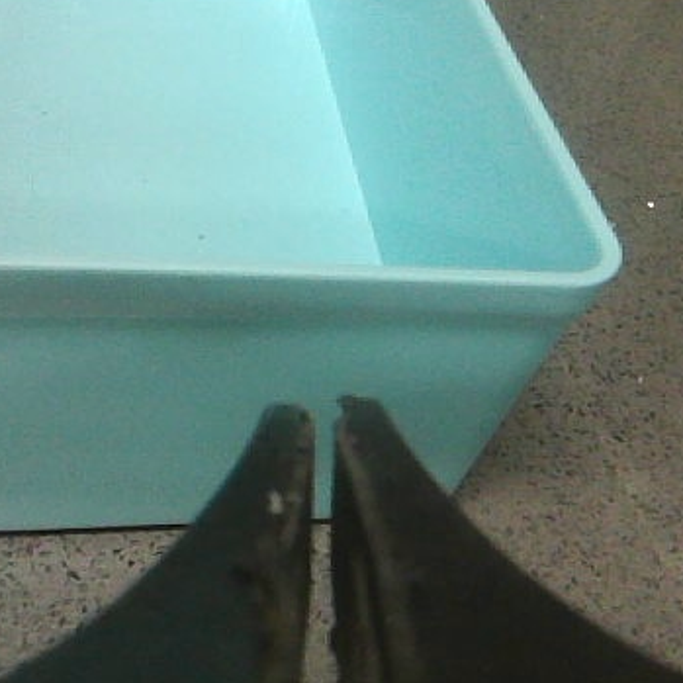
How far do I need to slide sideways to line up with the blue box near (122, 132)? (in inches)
2.8 inches to the left
